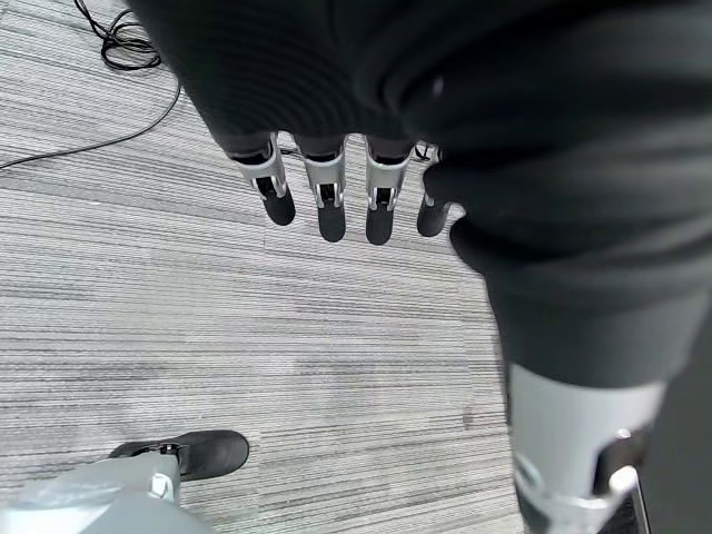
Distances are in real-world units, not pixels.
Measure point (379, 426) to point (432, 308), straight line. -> 27.8 cm.
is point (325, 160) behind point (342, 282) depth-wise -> Nope.
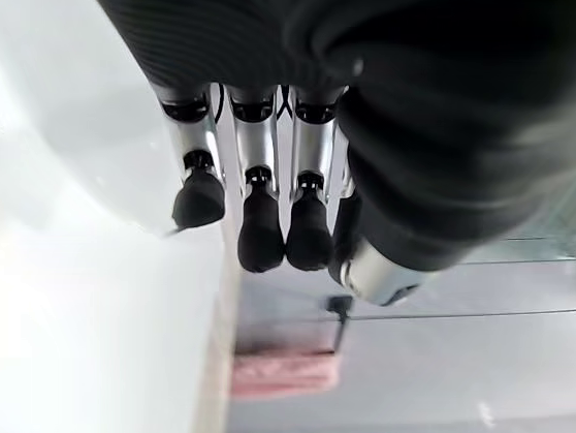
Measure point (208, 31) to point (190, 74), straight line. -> 2.0 cm.
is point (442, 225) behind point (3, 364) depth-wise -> Nope.
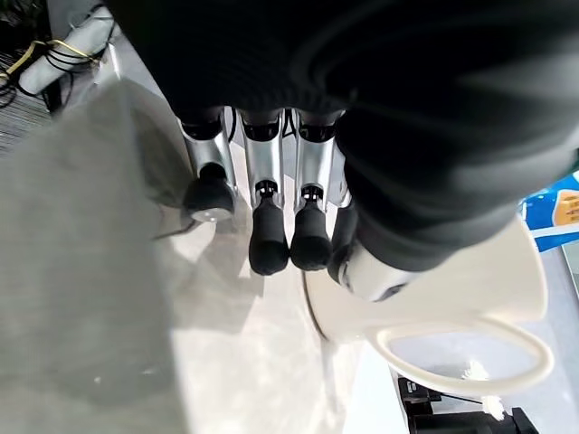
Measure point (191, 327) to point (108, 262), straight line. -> 5.5 cm.
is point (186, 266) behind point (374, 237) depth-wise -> Yep.
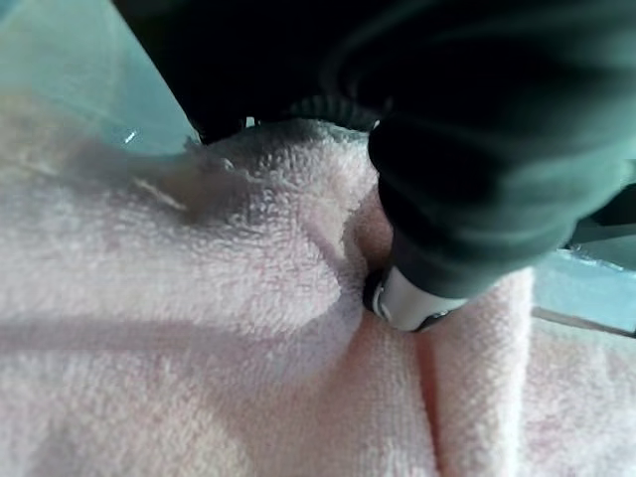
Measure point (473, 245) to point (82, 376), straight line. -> 14.5 cm.
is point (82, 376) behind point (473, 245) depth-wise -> Yep.
